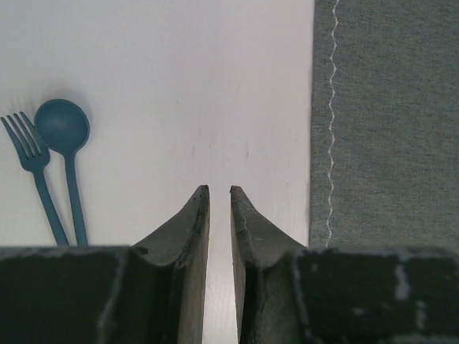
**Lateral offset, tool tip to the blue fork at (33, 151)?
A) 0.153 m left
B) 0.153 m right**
A) 0.153 m left

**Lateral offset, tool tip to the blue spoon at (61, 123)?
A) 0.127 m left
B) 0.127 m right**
A) 0.127 m left

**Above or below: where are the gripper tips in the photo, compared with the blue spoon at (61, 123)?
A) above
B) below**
B) below

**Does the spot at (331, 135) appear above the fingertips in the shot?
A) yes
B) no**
A) yes

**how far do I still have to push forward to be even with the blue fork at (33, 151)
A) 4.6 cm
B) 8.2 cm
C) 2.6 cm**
B) 8.2 cm

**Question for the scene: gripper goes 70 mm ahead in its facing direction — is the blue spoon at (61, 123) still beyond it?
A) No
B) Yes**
B) Yes

